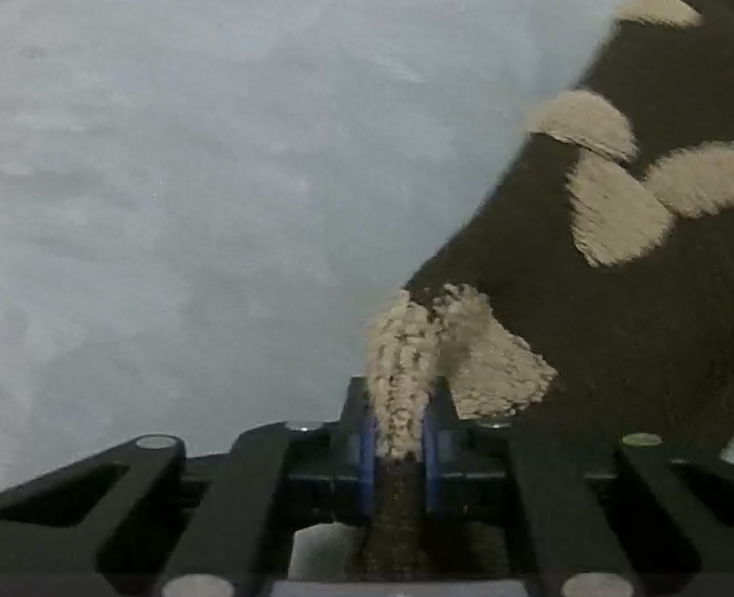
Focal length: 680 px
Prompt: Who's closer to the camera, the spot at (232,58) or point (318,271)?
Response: point (318,271)

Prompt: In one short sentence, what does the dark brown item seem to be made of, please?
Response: It seems to be made of soft, textile-like fabric.

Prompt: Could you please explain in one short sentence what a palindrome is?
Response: A palindrome is a word or phrase that reads the same forwards and backwards, such as "level".

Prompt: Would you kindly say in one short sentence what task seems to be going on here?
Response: The gripper seems to be grasping the edge of a piece of cloth, perhaps to move or fold it.

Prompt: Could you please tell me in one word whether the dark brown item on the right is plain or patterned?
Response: Patterned

